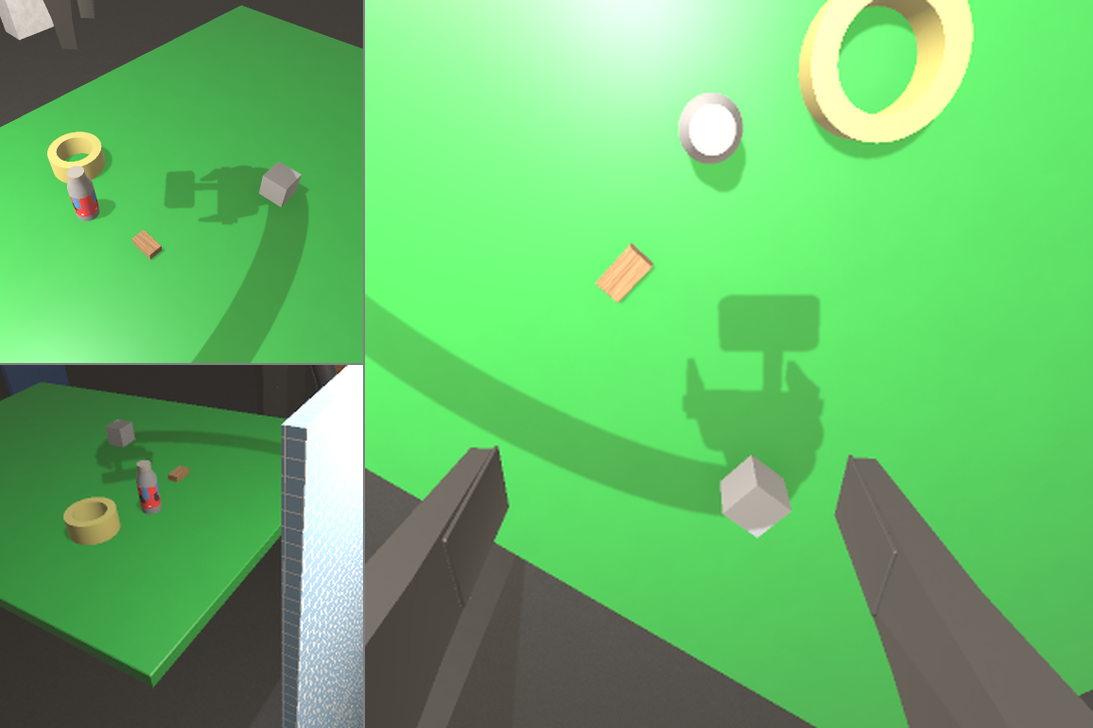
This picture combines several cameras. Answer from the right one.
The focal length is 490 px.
The block at <626, 274> or the bottle at <711, 128>, which one's closer?
Options: the bottle | the block
the bottle
Depth to point <538, 330>, please.
Options: 1372 mm | 488 mm | 2299 mm | 818 mm
488 mm
Now determine: point <756, 40> or point <1052, 404>, which is farther from the camera?
Options: point <756, 40> | point <1052, 404>
point <1052, 404>
What's the depth of point <989, 126> in this frame?
Options: 438 mm | 678 mm
438 mm
Tell me the distance from the camera to point <720, 40>.
Options: 137 mm | 661 mm | 232 mm | 391 mm
391 mm
Work out how far point <771, 609> is from the camera's viewpoint.
Options: 699 mm | 352 mm
699 mm
